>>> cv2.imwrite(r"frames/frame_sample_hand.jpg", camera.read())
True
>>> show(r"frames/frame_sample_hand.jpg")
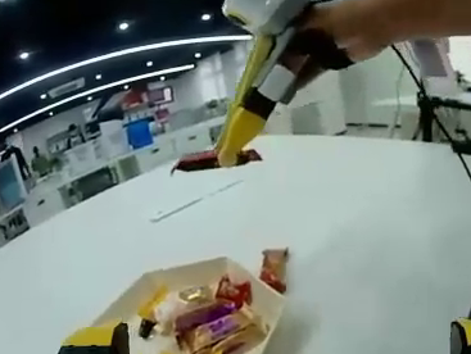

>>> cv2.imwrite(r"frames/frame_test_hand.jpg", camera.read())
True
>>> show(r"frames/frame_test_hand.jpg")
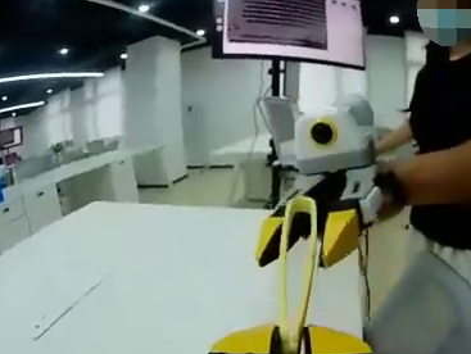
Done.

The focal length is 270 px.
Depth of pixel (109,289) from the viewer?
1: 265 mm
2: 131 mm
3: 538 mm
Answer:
3: 538 mm
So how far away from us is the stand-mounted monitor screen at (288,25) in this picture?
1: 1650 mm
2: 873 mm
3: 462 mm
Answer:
2: 873 mm
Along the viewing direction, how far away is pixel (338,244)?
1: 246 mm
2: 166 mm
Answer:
2: 166 mm
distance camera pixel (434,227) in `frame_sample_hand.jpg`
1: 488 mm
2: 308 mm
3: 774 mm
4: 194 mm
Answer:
2: 308 mm
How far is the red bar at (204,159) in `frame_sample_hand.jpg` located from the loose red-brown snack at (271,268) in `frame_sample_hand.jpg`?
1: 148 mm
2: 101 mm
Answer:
1: 148 mm
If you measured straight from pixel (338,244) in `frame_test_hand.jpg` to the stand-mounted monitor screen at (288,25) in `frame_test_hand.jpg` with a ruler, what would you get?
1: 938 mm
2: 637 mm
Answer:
1: 938 mm
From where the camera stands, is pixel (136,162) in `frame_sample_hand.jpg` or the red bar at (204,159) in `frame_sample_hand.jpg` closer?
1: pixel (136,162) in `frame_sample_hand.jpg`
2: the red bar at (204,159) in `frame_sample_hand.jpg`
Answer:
2: the red bar at (204,159) in `frame_sample_hand.jpg`
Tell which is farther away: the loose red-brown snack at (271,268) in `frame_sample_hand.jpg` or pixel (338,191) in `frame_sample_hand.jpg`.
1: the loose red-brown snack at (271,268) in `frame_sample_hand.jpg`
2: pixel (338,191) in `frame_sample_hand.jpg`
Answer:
2: pixel (338,191) in `frame_sample_hand.jpg`
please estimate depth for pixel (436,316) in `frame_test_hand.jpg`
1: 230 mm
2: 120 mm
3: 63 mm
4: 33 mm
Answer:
1: 230 mm
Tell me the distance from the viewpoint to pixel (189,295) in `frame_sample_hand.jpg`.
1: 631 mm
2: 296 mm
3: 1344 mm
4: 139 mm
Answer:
2: 296 mm
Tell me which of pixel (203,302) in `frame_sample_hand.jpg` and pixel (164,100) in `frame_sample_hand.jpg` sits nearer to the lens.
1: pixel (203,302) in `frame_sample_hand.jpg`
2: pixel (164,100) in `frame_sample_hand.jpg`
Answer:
1: pixel (203,302) in `frame_sample_hand.jpg`
